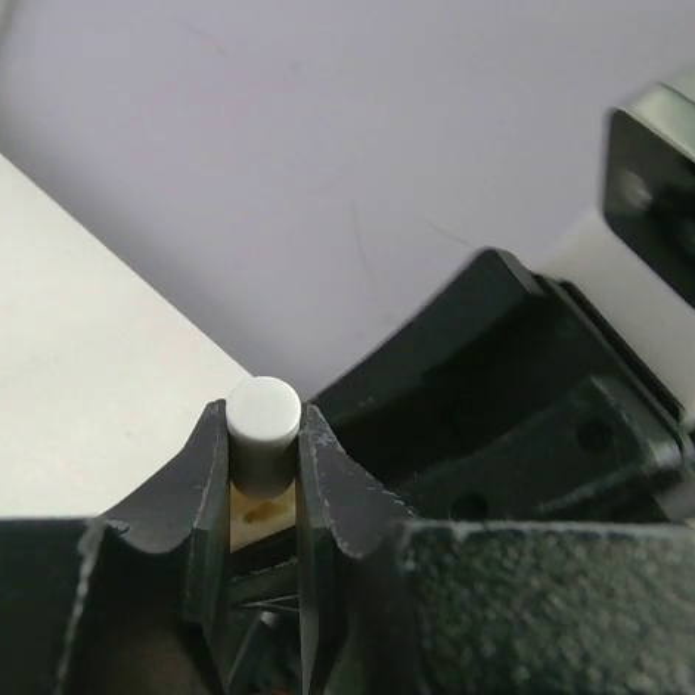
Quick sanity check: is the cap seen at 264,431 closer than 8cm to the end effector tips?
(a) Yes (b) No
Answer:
a
